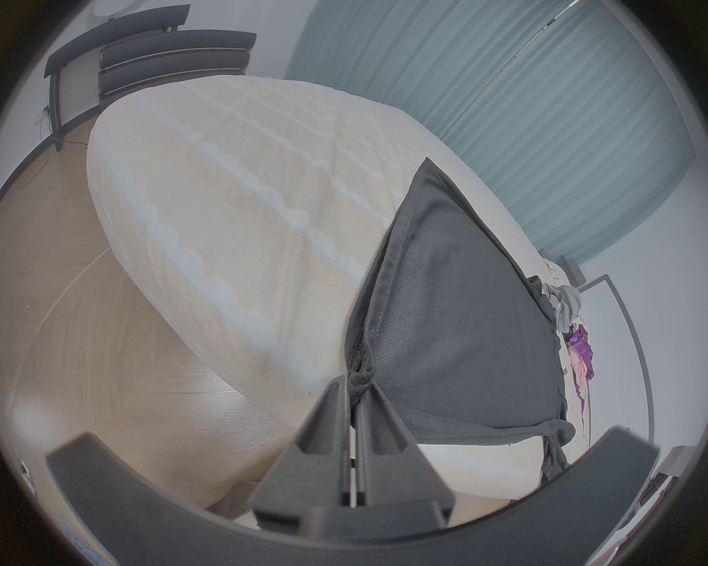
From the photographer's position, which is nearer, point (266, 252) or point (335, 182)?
point (266, 252)

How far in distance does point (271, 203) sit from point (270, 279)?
64 mm

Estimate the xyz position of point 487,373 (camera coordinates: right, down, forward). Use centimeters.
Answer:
(13.9, 9.4, 16.3)

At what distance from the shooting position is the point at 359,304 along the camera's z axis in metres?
0.129

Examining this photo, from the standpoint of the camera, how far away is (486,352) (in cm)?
17.6

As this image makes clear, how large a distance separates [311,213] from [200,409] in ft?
1.660

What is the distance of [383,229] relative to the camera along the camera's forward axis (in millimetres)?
184

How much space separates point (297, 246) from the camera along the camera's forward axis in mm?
128

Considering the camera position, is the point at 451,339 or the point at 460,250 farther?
the point at 460,250

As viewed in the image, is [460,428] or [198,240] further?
[460,428]

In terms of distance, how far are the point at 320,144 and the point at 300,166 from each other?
72 millimetres

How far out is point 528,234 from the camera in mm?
1296

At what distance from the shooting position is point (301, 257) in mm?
127

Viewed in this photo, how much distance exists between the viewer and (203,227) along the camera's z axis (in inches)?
4.02

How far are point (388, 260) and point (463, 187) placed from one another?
0.519 m

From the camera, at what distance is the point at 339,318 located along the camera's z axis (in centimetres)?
12.1

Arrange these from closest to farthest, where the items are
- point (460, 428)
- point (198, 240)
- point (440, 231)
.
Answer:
point (198, 240)
point (460, 428)
point (440, 231)

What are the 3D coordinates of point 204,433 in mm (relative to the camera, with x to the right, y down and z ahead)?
(-344, 346, 298)

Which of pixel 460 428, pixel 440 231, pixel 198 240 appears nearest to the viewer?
pixel 198 240

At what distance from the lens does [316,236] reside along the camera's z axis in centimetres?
14.0

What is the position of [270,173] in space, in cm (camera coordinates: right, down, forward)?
(-7.3, -9.7, 14.6)

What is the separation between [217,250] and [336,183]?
133 mm

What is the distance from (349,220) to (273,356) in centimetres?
12.6
